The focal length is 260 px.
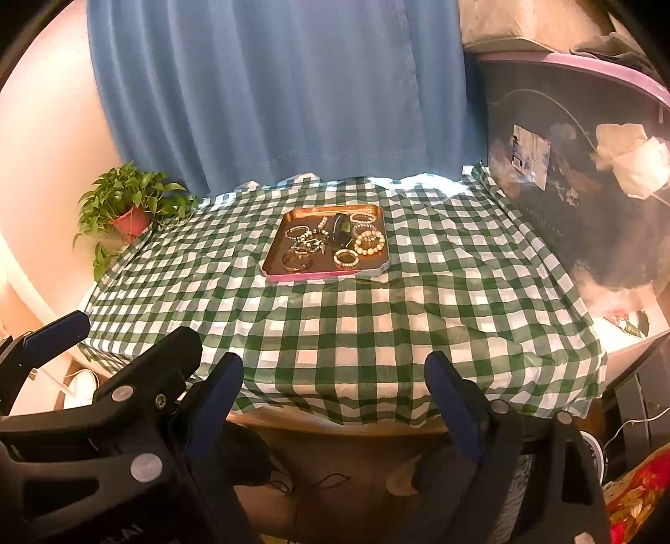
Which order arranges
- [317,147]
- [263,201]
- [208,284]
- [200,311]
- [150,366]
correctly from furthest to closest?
[263,201]
[317,147]
[208,284]
[200,311]
[150,366]

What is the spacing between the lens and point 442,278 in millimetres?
427

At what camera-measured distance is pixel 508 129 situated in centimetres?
44.9

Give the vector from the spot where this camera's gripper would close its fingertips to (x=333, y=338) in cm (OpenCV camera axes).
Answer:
(-0.1, 4.7, 26.0)

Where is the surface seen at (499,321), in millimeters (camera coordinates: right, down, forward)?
(274, 61, 359)

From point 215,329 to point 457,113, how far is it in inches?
30.57

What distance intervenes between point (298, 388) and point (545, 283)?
48.8 cm

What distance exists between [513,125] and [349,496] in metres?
1.092

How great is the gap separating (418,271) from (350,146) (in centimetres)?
44.3

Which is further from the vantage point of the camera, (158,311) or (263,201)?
(263,201)

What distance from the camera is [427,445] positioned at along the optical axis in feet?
2.144

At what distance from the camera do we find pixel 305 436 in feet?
2.394

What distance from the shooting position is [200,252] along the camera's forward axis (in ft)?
2.064

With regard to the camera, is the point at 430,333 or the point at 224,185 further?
the point at 224,185

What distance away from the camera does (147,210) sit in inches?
27.19

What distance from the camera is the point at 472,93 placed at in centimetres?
51.1

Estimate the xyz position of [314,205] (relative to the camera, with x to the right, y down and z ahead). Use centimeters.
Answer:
(-5.3, -22.2, 70.0)

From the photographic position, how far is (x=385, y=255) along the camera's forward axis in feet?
1.671

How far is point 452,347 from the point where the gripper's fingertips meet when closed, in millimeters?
280

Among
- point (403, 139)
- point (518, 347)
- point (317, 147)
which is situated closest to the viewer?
point (518, 347)

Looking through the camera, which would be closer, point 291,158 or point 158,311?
point 158,311

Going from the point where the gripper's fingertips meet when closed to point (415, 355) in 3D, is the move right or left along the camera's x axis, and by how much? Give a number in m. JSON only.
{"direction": "right", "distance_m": 0.116}

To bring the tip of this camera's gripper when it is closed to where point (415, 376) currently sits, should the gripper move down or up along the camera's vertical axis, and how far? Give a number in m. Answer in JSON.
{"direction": "down", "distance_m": 0.090}

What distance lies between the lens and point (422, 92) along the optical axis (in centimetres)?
53.0

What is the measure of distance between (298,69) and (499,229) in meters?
0.675

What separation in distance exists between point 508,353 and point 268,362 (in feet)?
1.196

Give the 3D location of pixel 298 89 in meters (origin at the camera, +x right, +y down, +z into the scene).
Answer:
(-0.101, -0.562, 0.584)
